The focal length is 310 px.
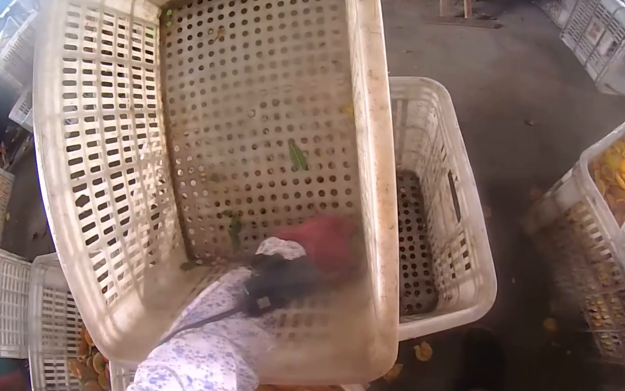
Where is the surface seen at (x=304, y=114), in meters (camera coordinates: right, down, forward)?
(-0.014, -0.124, 0.463)

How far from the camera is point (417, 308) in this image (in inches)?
21.73

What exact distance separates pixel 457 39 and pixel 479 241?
2.695ft

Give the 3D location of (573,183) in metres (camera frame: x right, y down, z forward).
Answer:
(0.393, -0.037, 0.347)

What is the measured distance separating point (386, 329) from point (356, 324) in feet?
0.265

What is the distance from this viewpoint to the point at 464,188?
0.355 m

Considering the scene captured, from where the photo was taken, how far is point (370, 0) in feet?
0.580

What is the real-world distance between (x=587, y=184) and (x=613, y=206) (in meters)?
0.114

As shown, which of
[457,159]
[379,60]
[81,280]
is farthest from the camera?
[457,159]

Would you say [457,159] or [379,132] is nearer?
[379,132]

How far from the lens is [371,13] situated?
0.179 m

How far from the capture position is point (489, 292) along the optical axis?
289mm

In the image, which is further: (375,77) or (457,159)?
(457,159)

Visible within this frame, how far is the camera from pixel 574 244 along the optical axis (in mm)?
385

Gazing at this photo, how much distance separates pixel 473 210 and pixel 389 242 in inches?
7.36

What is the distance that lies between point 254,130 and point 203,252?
0.767 ft

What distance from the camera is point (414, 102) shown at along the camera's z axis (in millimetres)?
477

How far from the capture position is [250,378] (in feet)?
0.760

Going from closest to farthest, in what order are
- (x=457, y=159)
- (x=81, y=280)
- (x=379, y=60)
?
1. (x=379, y=60)
2. (x=81, y=280)
3. (x=457, y=159)

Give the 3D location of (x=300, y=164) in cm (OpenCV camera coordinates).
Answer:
(-1.9, -5.0, 48.3)

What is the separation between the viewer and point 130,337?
0.326m

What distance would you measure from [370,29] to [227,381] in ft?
0.906

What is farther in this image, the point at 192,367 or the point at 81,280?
the point at 81,280
